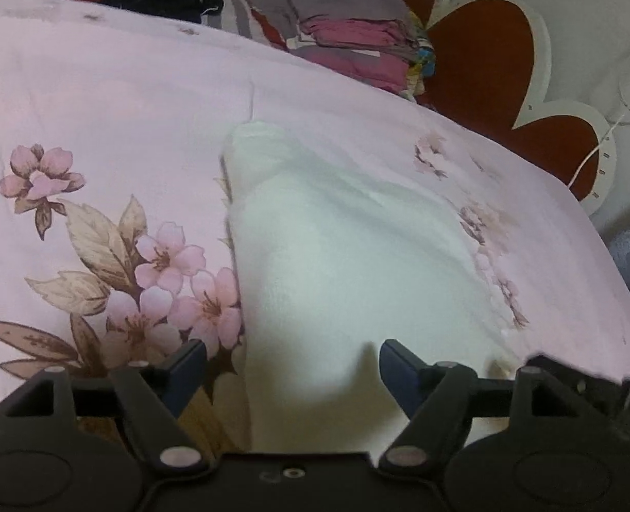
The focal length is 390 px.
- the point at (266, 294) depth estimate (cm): 17
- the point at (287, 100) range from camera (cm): 34
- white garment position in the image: (345, 257)
